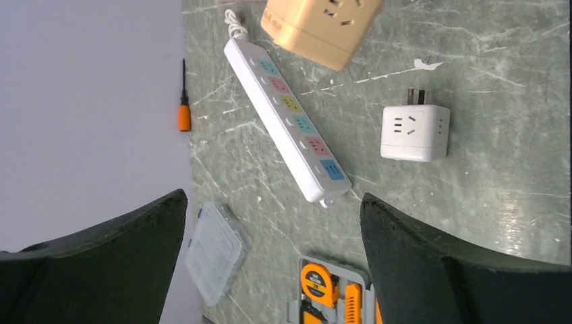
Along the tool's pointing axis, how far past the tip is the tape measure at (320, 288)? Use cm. 5.0 centimeters
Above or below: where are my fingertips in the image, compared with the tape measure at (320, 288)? above
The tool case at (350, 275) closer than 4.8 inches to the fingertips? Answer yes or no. no
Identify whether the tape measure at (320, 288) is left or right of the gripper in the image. right
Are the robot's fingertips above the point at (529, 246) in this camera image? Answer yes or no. yes
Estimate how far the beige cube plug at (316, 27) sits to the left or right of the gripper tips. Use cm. 2.4 centimeters to the right
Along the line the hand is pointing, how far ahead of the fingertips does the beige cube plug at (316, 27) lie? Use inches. 3.8 inches
